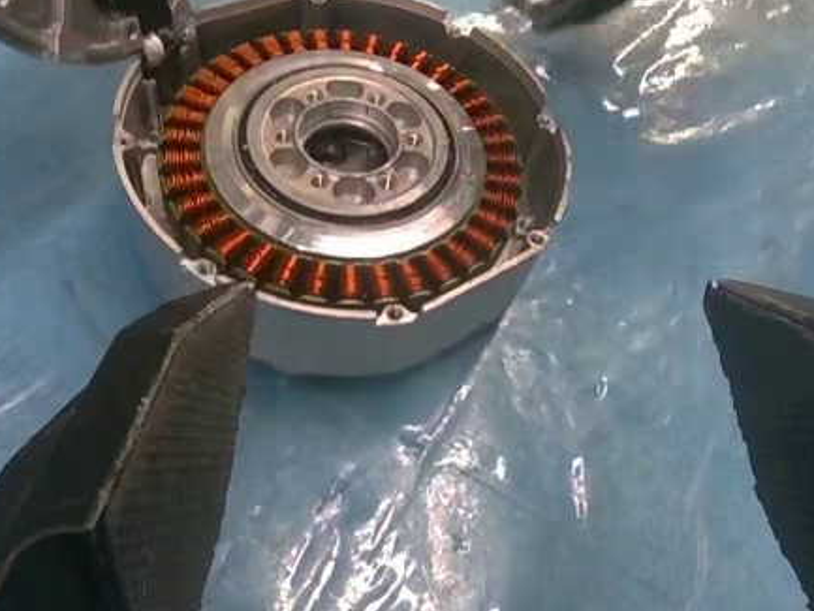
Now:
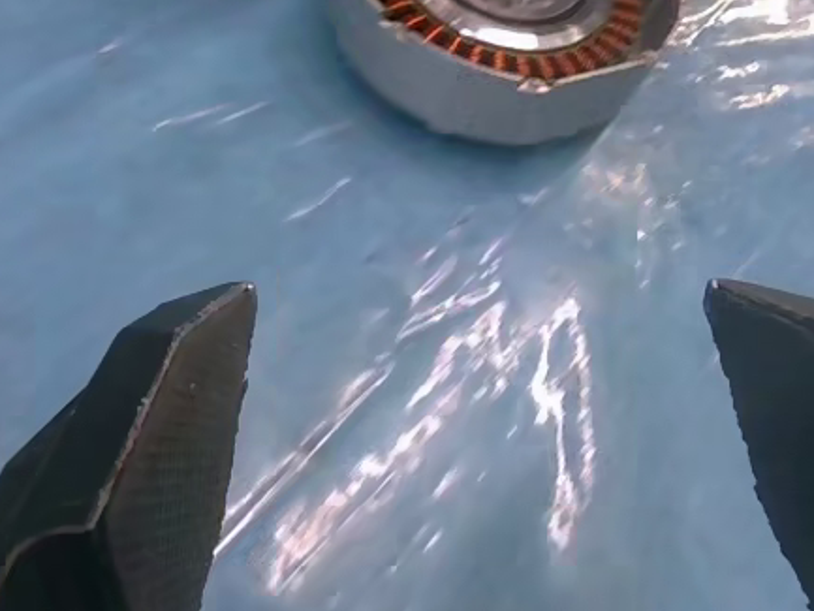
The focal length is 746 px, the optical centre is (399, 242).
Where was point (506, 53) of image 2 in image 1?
[360, 266]
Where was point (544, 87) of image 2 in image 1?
[408, 315]
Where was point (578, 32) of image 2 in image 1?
[448, 216]
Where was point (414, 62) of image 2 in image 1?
hidden
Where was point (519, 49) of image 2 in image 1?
[376, 257]
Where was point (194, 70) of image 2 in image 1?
out of view
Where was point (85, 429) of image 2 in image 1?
on the gripper
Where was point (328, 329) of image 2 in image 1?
out of view
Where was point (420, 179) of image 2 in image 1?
[278, 436]
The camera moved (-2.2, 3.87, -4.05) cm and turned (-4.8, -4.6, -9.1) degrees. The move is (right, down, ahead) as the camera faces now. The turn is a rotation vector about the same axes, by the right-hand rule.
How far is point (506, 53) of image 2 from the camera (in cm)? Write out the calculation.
Match in image 1: (360, 266)
Lens distortion: small
Corrected for the turn = (360, 266) rotated by (4.8, 4.6, 9.1) degrees = (421, 202)
Shift in y = 202 - 53 = 149 px
Pixels from centre = 202 - 242 = -40 px
Depth = (focal length × move down - pixels from centre × move ahead) / shift = (746 × 3.87 - (-40) × (-4.05)) / 149 = (2887.02 - 162) / 149 = 2725.02 / 149 = 18.3 cm
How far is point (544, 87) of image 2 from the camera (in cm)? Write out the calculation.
Match in image 1: (408, 315)
Lens distortion: small
Corrected for the turn = (408, 315) rotated by (4.8, 4.6, 9.1) degrees = (461, 258)
Shift in y = 258 - 87 = 171 px
Pixels from centre = 258 - 242 = 16 px
Depth = (focal length × move down - pixels from centre × move ahead) / shift = (746 × 3.87 - 16 × (-4.05)) / 171 = (2887.02 - (-64.8)) / 171 = 2951.82 / 171 = 17.3 cm
